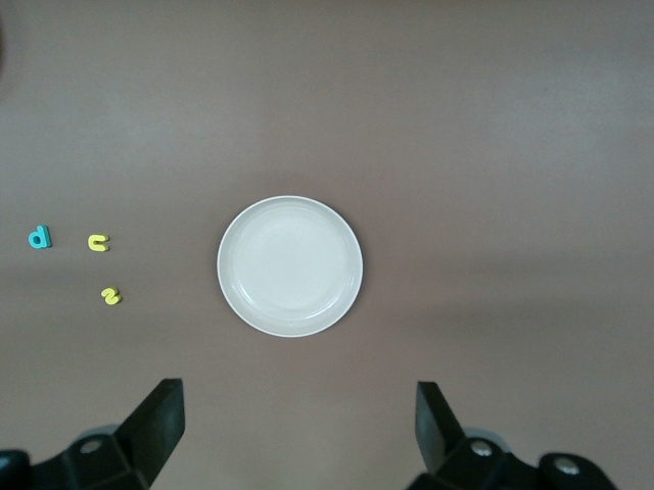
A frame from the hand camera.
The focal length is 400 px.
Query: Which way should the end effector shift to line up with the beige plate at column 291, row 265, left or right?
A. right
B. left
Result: B
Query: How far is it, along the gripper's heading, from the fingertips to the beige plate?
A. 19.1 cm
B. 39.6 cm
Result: B
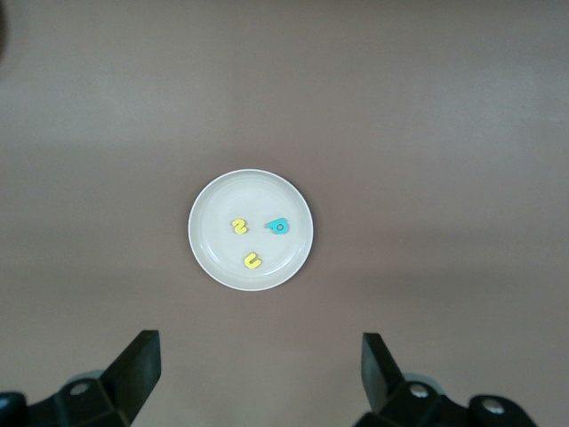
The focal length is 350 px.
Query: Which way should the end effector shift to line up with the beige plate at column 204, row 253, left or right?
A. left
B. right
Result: A
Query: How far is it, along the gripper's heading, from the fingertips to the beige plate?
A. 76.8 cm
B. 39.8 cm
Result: B
